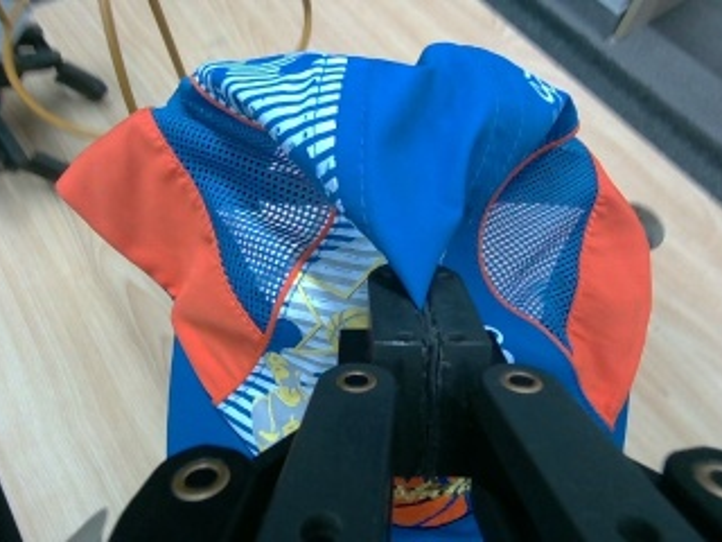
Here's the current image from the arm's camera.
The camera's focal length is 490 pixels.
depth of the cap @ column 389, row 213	10.2 centimetres
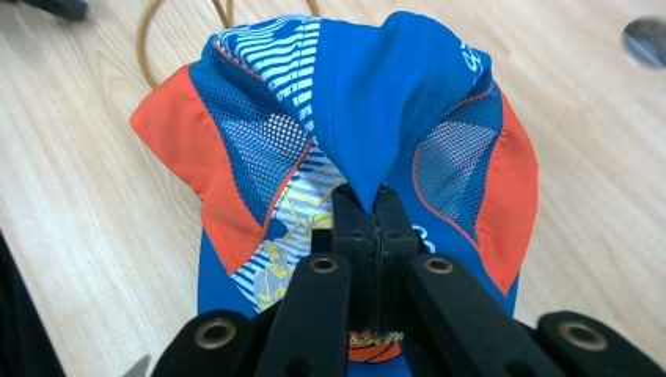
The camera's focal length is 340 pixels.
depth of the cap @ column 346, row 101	10.5 centimetres
